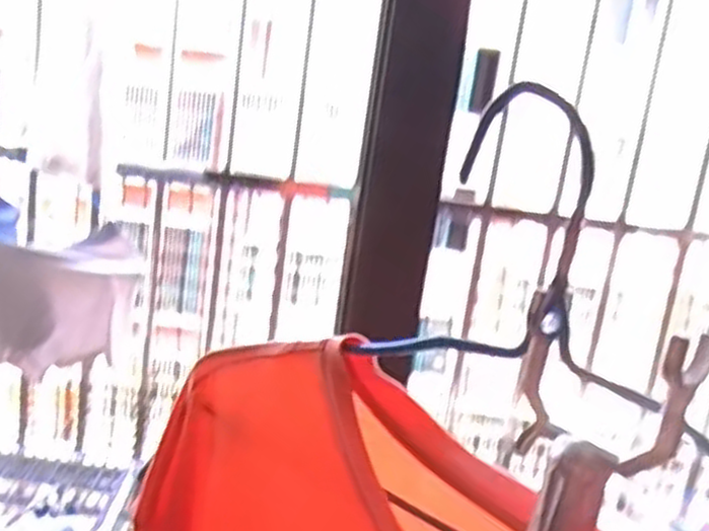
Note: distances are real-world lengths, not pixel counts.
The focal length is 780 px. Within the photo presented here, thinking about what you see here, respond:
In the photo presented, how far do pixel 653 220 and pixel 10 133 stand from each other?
997 mm

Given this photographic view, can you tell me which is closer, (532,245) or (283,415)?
(283,415)

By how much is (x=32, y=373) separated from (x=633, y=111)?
0.974 metres

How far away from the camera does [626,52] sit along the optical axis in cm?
118.4

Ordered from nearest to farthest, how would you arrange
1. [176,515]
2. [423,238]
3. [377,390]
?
[377,390]
[176,515]
[423,238]

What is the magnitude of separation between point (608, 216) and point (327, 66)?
478 millimetres

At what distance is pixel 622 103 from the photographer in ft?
3.940

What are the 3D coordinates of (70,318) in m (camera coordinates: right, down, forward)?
(-0.421, 0.080, 1.103)

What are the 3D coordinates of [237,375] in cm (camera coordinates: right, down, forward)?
(-6.3, 5.9, 40.5)

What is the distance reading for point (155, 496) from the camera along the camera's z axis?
1.457 feet

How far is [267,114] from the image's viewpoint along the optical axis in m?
1.201

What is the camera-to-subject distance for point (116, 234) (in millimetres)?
1097

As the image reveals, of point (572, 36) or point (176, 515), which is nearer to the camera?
point (176, 515)

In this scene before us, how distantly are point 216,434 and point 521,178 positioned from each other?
867 millimetres

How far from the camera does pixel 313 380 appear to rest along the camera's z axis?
0.373 metres

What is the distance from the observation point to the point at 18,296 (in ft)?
3.597

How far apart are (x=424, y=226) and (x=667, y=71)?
691 millimetres

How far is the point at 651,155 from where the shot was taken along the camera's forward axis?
120.6cm

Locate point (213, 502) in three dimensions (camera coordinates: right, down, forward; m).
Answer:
(-0.082, 0.137, 0.432)

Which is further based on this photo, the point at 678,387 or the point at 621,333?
the point at 621,333

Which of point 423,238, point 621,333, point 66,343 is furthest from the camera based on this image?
point 621,333

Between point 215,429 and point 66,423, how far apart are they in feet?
2.829

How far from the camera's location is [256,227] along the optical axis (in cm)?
116.4
